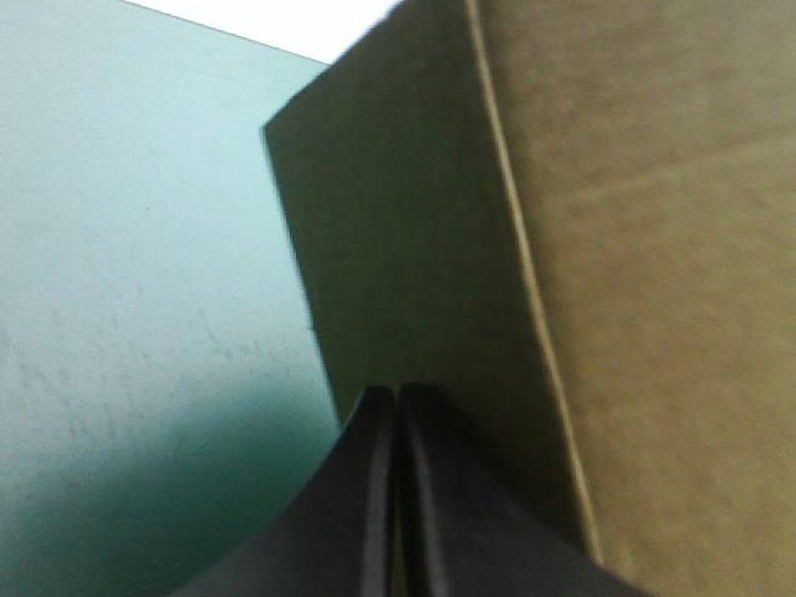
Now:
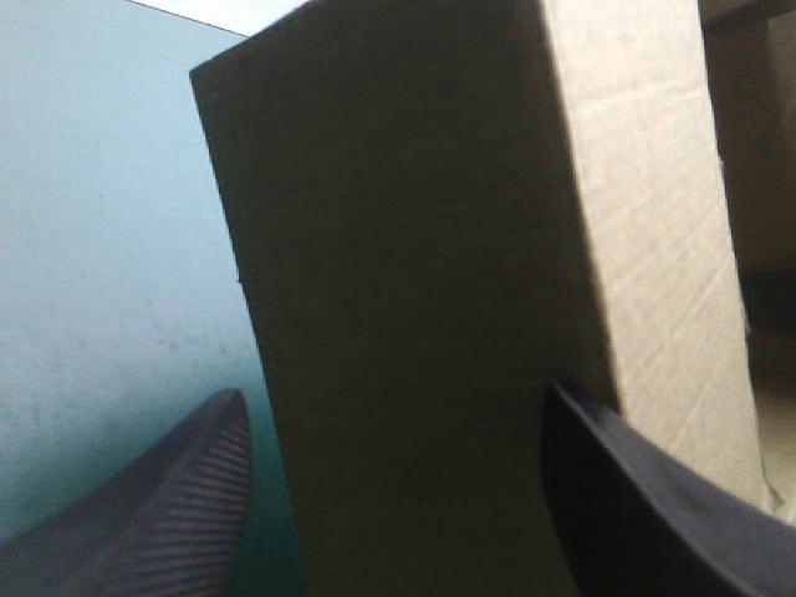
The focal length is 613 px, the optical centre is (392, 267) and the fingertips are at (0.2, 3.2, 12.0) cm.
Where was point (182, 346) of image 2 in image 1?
[237, 355]
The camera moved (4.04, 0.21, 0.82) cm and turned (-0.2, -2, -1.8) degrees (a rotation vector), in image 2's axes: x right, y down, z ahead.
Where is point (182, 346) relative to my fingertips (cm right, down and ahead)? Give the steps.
Same point in image 1: (237, 355)
Lens distortion: small
With the camera's turn undone = (237, 355) rotated by (0.2, 2, 1.8) degrees = (257, 348)
Disparity in x = 257 - 182 = 75 px
Pixels from centre = 257 - 392 = -135 px
Depth = (focal length * move right - pixels from centre * move ahead) / disparity = (613 * 4.04 - (-135) * 0.82) / 75 = (2476.52 - (-110.7)) / 75 = 2587.22 / 75 = 34.5 cm
Right of the camera = (x - centre x) * depth / focal length = (182 - 392) * 34.5 / 613 = -11.8 cm
Down from the camera = (y - centre y) * depth / focal length = (346 - 267) * 34.5 / 613 = 4.4 cm
From the fingertips = (right, down, depth) - fingertips = (-11.8, 4.4, 34.5) - (0.2, 3.2, 12.0) = (-12.0, 1.2, 22.5) cm
If I closed now, would that point be between the fingertips? no
